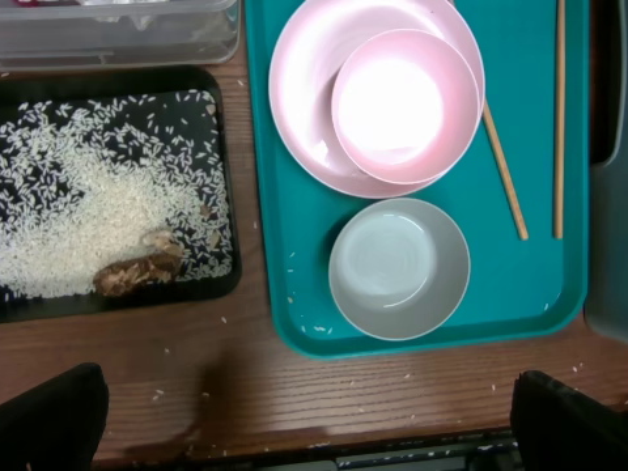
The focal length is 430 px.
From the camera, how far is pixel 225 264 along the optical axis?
38.4 cm

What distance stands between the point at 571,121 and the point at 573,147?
24 mm

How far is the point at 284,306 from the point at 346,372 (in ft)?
0.298

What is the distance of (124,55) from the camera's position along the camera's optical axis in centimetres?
34.7

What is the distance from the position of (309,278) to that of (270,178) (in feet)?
0.320

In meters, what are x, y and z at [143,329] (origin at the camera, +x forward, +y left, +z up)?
(0.385, 0.156, -0.085)

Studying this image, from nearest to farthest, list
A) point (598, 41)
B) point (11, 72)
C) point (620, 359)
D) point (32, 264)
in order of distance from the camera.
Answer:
1. point (11, 72)
2. point (32, 264)
3. point (598, 41)
4. point (620, 359)

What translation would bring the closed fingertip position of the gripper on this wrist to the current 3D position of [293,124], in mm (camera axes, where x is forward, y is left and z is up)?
(269, 16, 128)

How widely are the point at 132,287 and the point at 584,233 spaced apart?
41.5 cm

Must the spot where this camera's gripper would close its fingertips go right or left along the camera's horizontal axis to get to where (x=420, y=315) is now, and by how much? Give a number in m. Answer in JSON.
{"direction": "right", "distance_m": 0.096}

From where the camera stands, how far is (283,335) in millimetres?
382

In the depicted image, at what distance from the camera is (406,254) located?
1.298ft

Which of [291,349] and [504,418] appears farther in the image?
[504,418]

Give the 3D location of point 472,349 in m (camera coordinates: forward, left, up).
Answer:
(0.421, -0.157, -0.114)

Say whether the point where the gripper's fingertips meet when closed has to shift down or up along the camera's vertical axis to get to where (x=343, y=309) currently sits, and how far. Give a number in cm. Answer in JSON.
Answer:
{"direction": "down", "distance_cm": 2.9}

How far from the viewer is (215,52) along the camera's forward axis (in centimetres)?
35.9

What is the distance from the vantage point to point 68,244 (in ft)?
1.199

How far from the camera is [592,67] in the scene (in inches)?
15.76

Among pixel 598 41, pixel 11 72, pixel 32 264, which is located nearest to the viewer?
pixel 11 72

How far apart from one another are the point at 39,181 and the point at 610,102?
20.42 inches

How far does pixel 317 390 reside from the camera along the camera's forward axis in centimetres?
40.9

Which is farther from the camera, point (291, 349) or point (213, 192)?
point (291, 349)

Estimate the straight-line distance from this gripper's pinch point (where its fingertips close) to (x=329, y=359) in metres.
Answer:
0.305

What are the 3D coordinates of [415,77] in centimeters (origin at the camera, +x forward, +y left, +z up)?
(36.4, -8.7, 13.5)

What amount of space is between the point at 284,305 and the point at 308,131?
15.7cm

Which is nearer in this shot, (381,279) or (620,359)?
(381,279)

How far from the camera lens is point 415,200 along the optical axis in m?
0.361
